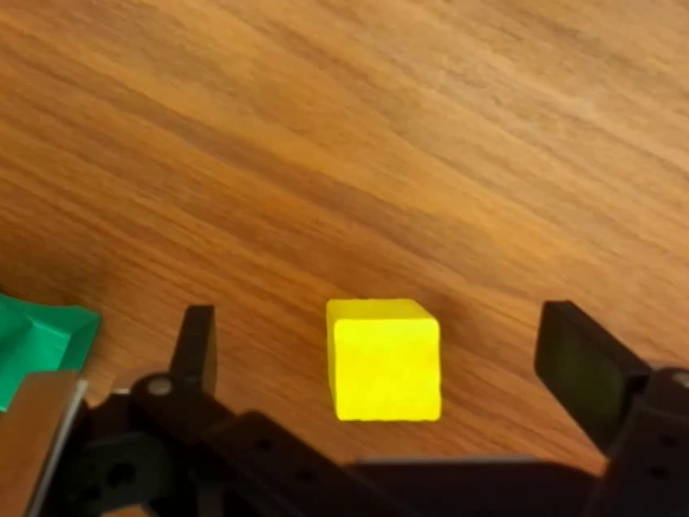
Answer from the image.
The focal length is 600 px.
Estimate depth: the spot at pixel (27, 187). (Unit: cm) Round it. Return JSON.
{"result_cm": 18}
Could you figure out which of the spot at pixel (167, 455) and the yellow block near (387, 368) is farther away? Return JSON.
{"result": "yellow block near (387, 368)"}
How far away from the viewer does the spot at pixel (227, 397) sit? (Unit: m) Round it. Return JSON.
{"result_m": 0.20}
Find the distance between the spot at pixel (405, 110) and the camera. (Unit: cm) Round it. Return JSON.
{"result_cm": 19}
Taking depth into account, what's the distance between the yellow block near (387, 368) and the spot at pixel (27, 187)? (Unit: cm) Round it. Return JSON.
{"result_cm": 13}
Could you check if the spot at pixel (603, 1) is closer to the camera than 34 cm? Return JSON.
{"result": true}
